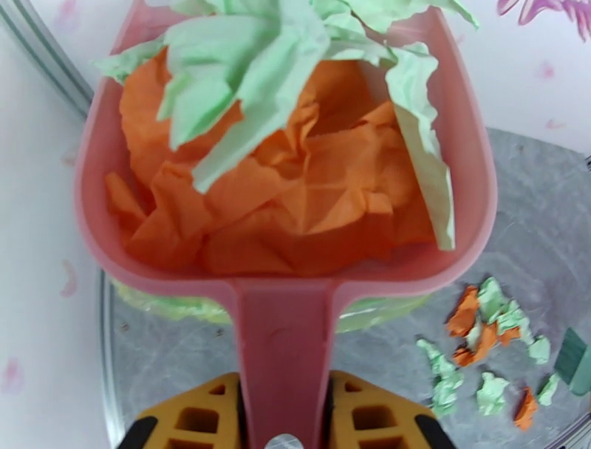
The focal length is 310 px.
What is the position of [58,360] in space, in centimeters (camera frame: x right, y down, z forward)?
(-33.6, 18.8, 32.1)

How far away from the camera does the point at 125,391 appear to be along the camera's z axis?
0.372 m

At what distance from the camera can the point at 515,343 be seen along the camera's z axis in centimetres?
39.9

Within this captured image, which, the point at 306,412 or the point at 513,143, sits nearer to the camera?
the point at 306,412

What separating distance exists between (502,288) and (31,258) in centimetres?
71.8

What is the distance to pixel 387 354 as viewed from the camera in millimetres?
397

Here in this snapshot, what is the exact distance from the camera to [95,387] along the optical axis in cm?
36.8

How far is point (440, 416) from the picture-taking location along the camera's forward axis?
373 mm

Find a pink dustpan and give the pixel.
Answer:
[285, 332]

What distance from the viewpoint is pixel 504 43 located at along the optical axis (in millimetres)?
278

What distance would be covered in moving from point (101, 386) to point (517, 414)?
28.83 inches

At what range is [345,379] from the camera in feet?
0.270

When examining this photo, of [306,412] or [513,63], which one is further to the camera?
[513,63]

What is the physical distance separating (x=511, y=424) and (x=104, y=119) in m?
0.686

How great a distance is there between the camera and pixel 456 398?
14.94 inches

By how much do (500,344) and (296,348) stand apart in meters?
0.513

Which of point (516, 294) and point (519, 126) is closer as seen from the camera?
point (516, 294)

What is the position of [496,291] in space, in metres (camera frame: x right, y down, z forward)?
(0.341, 0.098, 0.412)
